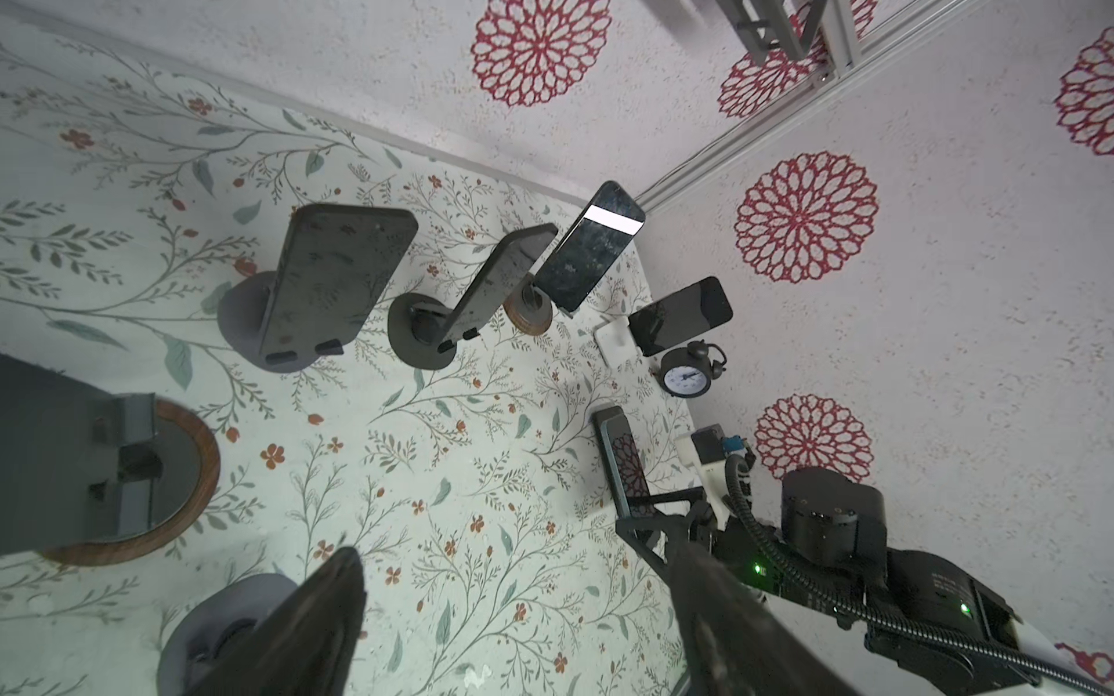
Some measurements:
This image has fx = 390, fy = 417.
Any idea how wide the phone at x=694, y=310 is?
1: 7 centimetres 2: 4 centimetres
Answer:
1
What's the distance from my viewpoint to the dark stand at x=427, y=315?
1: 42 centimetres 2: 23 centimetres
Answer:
1
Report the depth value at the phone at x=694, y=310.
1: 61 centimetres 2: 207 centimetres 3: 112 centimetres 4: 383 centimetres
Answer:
1
